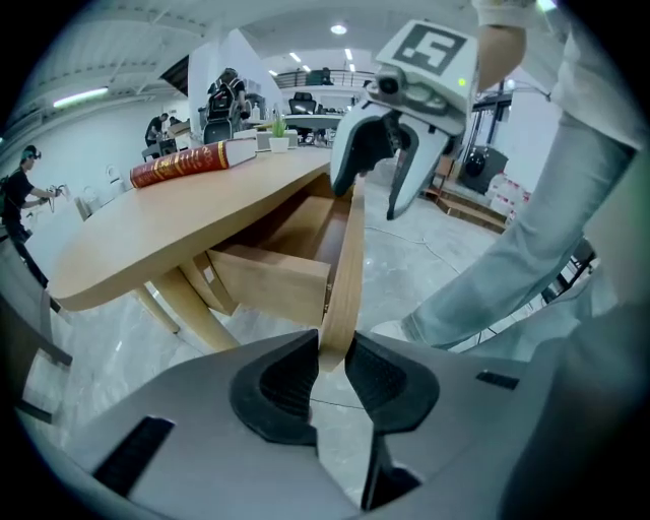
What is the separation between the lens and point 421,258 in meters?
0.816

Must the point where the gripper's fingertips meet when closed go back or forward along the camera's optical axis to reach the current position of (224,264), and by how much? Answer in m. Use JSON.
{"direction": "forward", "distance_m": 0.024}

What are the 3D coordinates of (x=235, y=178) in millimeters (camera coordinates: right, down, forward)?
(-119, -101, 165)

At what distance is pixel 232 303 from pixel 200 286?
46mm

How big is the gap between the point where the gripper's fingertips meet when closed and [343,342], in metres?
0.031

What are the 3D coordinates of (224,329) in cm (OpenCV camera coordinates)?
(-15.3, 10.8, 19.0)

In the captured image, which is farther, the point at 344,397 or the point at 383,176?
the point at 383,176

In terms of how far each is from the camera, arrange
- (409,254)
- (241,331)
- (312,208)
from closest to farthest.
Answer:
1. (312,208)
2. (241,331)
3. (409,254)

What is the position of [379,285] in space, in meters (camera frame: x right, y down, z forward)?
(0.225, 0.128, 0.650)

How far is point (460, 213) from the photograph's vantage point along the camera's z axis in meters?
1.415

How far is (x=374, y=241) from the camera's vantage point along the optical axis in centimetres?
91.2

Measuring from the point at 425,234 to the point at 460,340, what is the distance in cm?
92.1

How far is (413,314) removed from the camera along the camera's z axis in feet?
1.336

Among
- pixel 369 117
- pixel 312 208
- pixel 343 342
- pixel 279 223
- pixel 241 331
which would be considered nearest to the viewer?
pixel 343 342

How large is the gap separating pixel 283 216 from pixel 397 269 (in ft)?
2.097

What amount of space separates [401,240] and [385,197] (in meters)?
0.862

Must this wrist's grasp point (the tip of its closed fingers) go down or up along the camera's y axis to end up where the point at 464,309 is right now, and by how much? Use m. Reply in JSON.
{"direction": "down", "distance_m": 0.072}

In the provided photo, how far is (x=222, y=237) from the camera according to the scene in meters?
0.092

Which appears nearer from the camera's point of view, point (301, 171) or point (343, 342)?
point (343, 342)

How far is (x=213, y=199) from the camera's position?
11.0 cm

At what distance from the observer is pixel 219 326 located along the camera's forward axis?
0.178 meters

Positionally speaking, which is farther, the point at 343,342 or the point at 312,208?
the point at 312,208

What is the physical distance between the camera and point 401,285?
656mm

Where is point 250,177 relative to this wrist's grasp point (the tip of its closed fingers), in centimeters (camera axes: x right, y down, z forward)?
(-10.6, -15.4, 5.8)

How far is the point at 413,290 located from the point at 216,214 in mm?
740

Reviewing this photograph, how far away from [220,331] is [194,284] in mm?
87

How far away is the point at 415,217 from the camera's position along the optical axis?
49.17 inches
